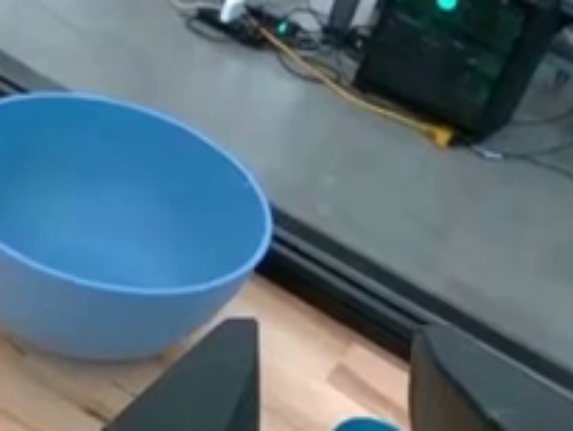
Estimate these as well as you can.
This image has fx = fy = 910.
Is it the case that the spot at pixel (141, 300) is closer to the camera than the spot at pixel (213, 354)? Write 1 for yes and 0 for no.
0
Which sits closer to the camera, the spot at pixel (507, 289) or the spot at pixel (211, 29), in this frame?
the spot at pixel (507, 289)
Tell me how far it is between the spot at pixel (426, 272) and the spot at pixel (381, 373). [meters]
1.81 m
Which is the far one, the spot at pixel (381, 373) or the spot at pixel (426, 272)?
the spot at pixel (426, 272)
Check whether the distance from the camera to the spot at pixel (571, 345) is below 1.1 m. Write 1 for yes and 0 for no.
0
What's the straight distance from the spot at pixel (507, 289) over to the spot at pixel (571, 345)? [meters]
0.21 m
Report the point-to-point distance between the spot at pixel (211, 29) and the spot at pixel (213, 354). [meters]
3.02 m
